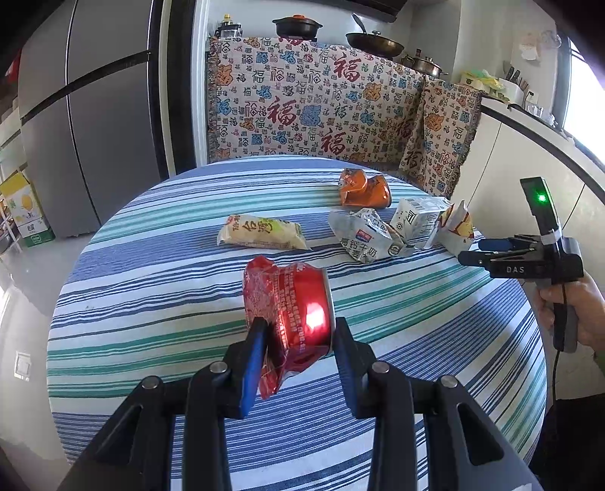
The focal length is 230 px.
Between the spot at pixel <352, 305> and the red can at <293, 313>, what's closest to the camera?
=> red can at <293, 313>
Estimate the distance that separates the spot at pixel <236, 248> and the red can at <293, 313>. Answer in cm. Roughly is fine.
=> 16
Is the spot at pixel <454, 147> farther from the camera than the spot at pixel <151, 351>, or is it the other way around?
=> spot at pixel <454, 147>
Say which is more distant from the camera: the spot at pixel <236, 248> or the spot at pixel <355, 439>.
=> spot at pixel <236, 248>
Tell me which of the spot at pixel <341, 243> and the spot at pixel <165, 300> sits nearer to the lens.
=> spot at pixel <165, 300>
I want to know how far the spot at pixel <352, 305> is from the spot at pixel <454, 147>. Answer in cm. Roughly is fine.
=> 95
